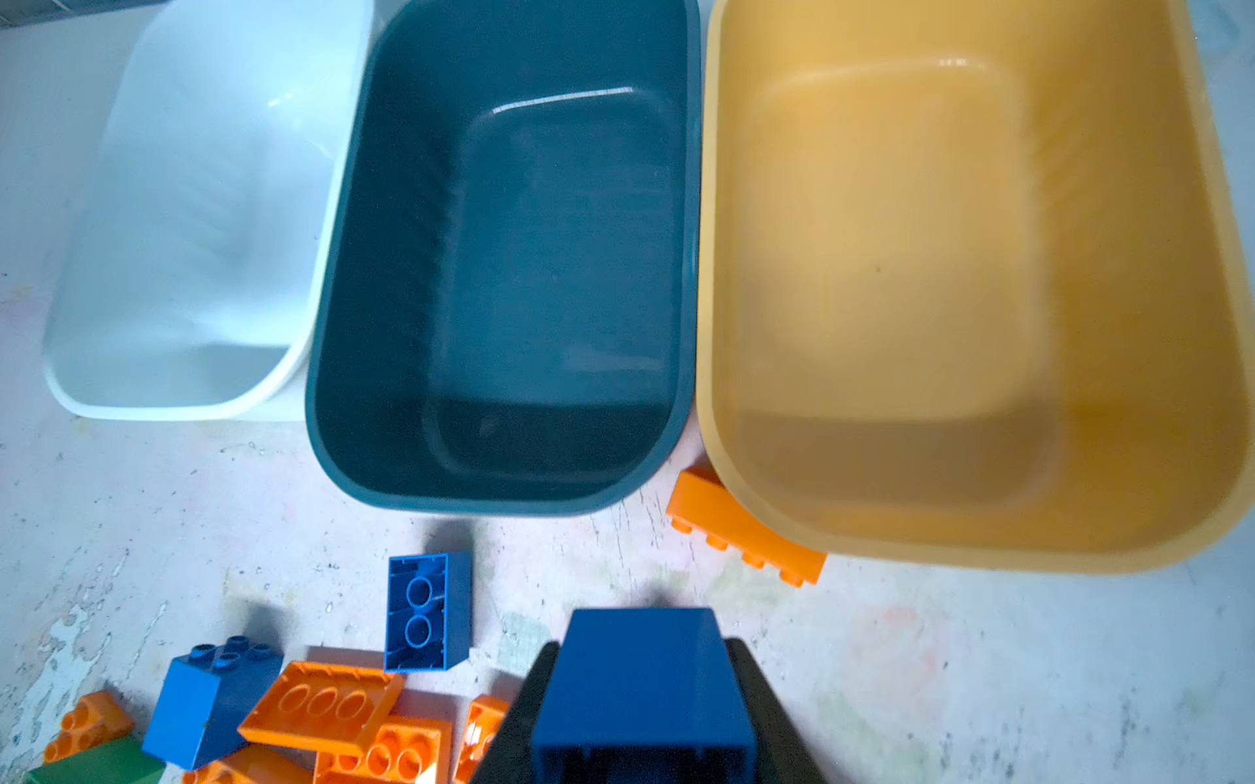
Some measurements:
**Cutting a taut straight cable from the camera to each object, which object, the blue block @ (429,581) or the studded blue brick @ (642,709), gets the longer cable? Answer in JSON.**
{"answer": "the blue block"}

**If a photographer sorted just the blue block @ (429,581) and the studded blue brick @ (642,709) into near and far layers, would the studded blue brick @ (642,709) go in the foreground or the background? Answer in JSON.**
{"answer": "the foreground"}

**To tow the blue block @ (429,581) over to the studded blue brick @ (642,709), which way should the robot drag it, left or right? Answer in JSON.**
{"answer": "right"}

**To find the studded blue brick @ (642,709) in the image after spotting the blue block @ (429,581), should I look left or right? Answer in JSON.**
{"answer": "right"}

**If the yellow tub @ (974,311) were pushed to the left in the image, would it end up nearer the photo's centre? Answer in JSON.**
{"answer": "yes"}

